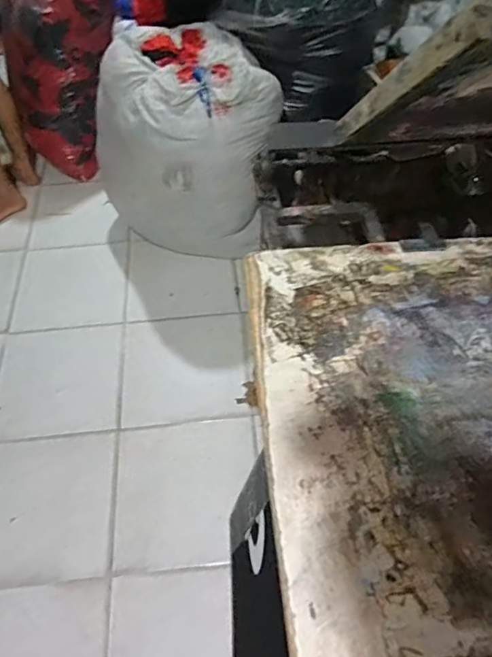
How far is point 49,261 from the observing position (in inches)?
72.17

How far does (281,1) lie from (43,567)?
169.1cm

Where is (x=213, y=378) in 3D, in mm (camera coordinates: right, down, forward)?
(-104, 161, 1584)

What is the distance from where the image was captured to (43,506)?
4.341 ft

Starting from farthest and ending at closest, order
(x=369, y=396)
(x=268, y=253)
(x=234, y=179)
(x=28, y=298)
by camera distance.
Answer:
(x=28, y=298), (x=234, y=179), (x=268, y=253), (x=369, y=396)

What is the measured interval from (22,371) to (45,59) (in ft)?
4.022

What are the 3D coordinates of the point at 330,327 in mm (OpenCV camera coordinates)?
(128, -2, 745)

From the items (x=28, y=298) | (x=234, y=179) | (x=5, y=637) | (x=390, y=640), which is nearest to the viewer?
(x=390, y=640)

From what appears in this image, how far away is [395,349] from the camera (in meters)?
0.720

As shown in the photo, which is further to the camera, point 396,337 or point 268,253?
point 268,253

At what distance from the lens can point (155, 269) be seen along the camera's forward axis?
1.762 m

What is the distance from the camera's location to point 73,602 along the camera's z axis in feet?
4.014

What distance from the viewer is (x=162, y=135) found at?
4.598 feet

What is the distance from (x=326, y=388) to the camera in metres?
0.684

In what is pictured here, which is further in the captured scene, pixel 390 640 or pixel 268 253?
pixel 268 253

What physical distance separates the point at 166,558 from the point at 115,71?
143.2 cm

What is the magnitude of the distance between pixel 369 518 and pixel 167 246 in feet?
4.618

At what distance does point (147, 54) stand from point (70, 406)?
3.649 ft

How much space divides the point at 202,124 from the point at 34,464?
3.550 ft

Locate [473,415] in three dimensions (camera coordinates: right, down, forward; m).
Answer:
(0.304, 0.117, 0.658)

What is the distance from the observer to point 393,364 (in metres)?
0.705

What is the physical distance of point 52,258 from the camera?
1836 millimetres

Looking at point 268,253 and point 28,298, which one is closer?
point 268,253
